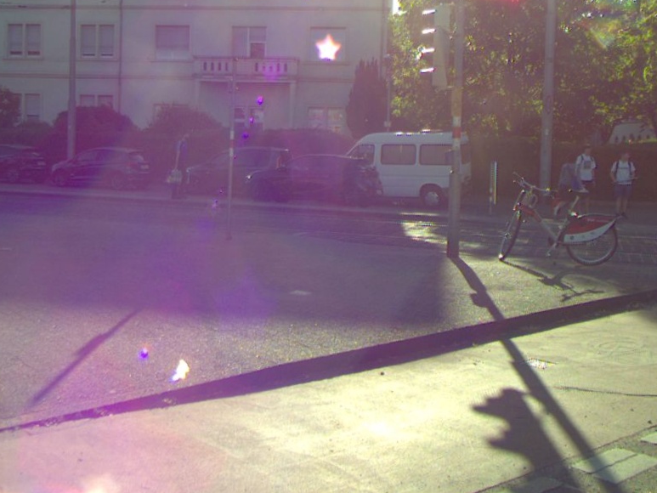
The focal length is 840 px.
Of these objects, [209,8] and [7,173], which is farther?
[209,8]

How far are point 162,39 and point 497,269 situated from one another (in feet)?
131

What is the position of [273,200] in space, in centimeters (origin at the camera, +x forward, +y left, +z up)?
(2131, 142, 113)

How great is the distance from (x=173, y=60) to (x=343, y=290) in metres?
40.2

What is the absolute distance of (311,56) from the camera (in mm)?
46546

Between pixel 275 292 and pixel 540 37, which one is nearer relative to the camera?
pixel 275 292

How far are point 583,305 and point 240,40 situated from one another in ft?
132

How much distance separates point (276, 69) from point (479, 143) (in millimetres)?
19545

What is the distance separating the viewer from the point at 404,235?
48.0 feet

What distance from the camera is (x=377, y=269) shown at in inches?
385

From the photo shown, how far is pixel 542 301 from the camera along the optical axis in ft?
27.2

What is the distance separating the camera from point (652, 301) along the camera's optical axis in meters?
9.14

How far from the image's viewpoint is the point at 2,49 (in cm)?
4635

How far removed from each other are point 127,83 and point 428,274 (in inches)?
1579

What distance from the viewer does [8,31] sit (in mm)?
46376

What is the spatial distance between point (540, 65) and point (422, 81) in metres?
4.30

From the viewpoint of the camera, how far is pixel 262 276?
9027 mm

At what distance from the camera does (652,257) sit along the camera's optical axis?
42.2ft

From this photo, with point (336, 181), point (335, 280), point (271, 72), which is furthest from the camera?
point (271, 72)

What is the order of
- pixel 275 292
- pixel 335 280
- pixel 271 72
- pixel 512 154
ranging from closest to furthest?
1. pixel 275 292
2. pixel 335 280
3. pixel 512 154
4. pixel 271 72

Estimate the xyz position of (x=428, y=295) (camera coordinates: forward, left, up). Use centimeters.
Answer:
(842, -95, -44)

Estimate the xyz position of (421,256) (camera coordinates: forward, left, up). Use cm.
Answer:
(1090, -113, -11)
